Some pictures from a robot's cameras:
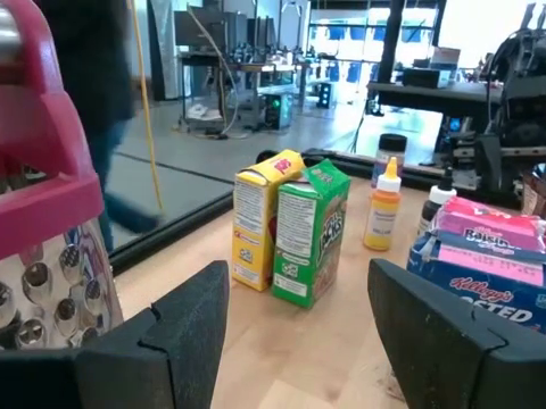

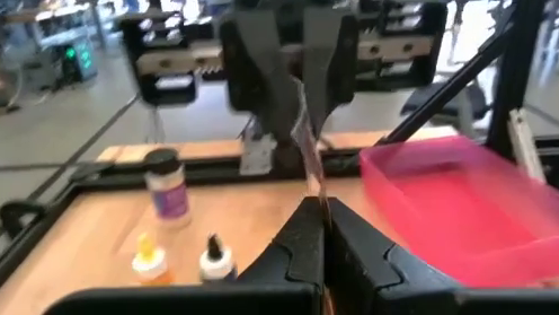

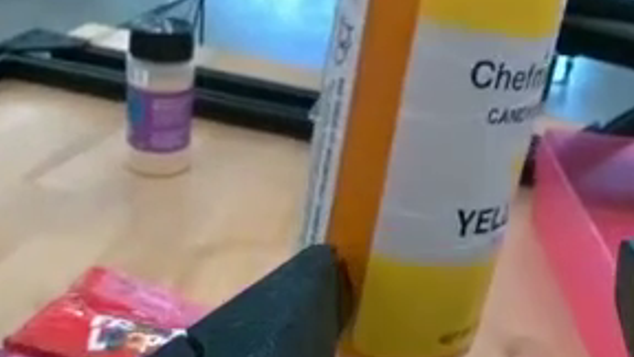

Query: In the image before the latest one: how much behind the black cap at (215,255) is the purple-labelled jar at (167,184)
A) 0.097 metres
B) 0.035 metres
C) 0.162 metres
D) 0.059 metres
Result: C)
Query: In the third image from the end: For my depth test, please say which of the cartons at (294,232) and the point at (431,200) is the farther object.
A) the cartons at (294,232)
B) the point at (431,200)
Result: B)
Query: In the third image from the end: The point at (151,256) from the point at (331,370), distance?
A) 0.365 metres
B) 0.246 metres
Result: B)
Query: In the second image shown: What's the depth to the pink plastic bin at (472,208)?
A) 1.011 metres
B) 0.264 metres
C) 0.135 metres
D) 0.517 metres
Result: D)
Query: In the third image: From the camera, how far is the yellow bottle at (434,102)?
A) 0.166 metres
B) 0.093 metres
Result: B)
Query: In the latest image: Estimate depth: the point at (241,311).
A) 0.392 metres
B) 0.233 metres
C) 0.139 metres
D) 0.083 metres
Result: D)
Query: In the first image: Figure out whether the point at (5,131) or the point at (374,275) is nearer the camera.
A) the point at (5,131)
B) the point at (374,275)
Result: B)
